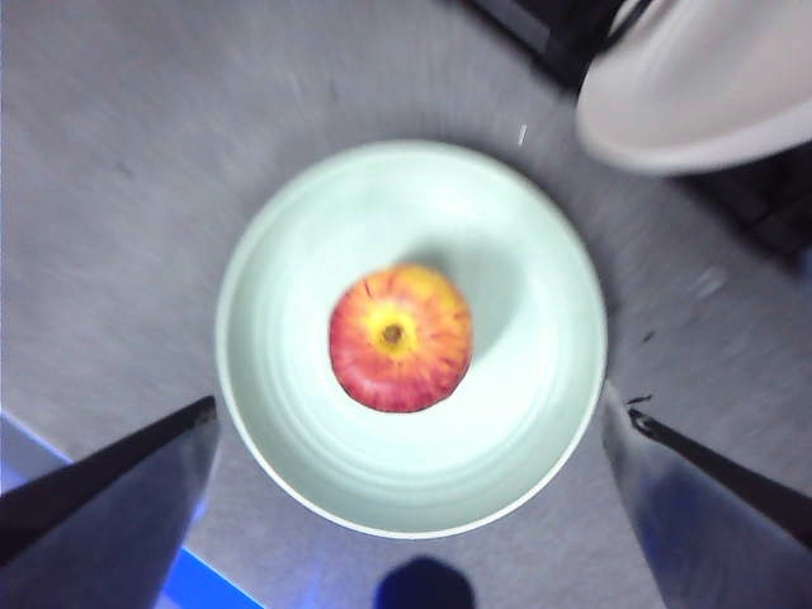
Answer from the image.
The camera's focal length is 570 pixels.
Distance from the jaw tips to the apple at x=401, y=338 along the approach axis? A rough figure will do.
11 centimetres
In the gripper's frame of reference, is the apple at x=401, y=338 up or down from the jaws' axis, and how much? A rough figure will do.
3 centimetres down
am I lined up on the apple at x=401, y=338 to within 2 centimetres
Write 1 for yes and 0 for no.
0
